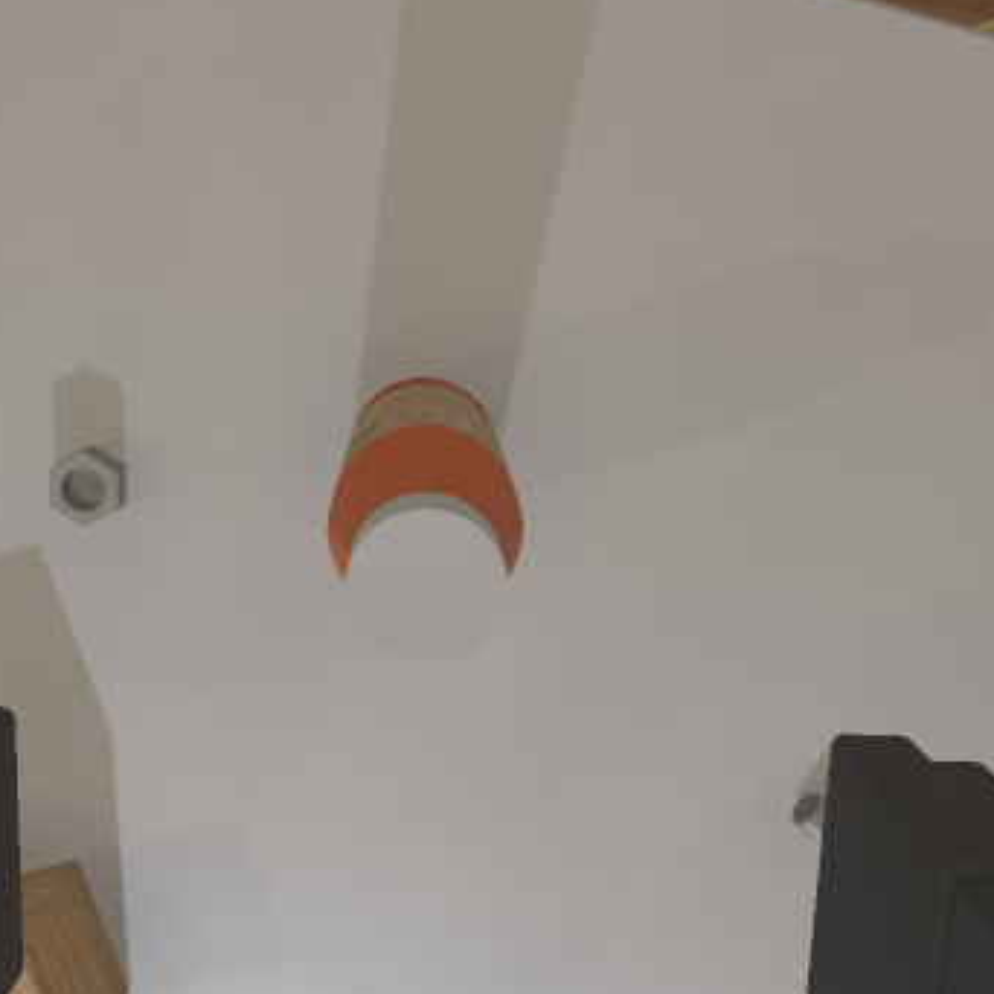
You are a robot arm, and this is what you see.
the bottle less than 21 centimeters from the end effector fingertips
yes
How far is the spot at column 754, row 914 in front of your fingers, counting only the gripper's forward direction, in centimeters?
approx. 24.9 centimeters
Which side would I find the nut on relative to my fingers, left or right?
left
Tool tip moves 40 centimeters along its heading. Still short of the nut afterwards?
no
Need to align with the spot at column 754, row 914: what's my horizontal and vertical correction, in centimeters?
10.5 centimeters right, then 15.4 centimeters down
